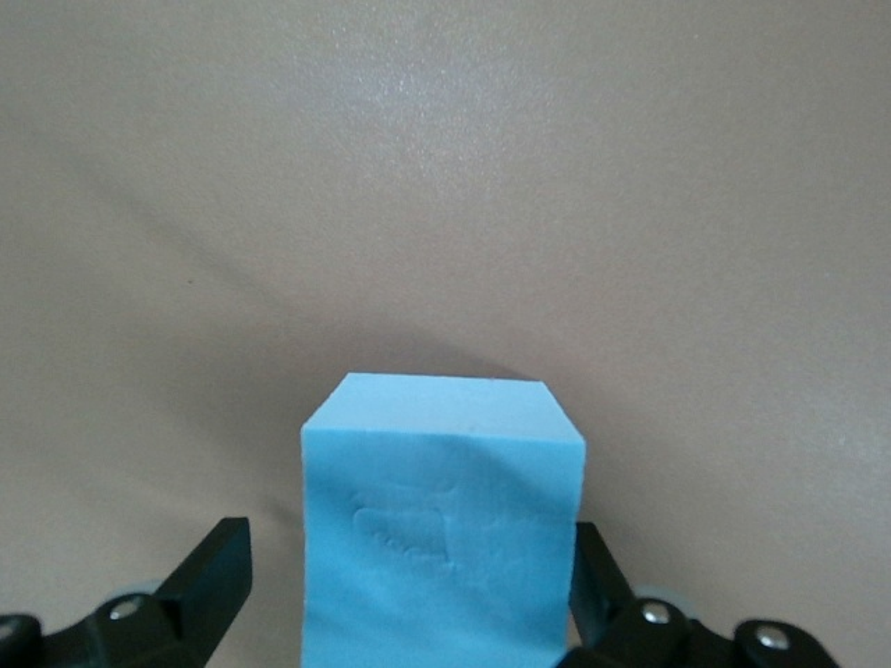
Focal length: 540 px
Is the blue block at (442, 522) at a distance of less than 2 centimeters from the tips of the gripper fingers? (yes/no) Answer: no
